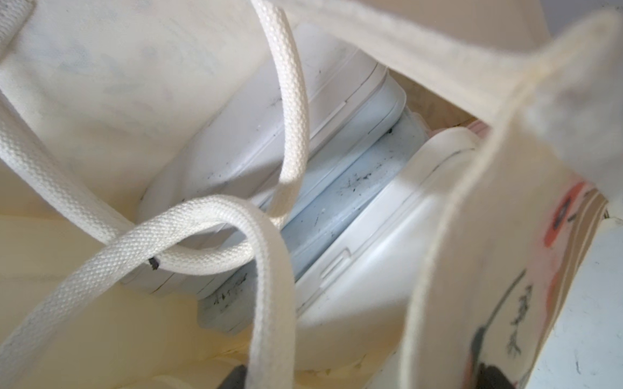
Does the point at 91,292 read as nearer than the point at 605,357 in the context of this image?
Yes

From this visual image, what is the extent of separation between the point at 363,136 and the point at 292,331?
0.126m

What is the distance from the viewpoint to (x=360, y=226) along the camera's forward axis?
0.658 feet

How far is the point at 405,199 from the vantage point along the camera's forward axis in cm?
18.9

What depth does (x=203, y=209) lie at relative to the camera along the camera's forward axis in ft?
0.488

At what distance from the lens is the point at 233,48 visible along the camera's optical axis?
22.6 centimetres

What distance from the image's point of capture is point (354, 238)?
0.667ft

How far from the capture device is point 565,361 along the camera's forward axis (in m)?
0.266

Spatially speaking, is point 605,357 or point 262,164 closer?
point 262,164

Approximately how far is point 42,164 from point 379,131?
161mm

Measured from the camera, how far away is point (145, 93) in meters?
0.233

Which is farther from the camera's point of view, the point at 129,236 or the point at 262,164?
the point at 262,164

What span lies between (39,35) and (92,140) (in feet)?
0.212

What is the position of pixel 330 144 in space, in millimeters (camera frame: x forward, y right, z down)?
(202, 12, -26)

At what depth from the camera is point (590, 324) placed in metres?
0.260

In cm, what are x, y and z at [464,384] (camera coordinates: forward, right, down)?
(8.6, 3.8, 4.4)

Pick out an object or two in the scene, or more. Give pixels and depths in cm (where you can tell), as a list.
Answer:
- handle [270,308]
- pencil case [354,195]: 20.7 cm

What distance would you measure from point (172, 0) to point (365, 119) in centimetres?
11.9
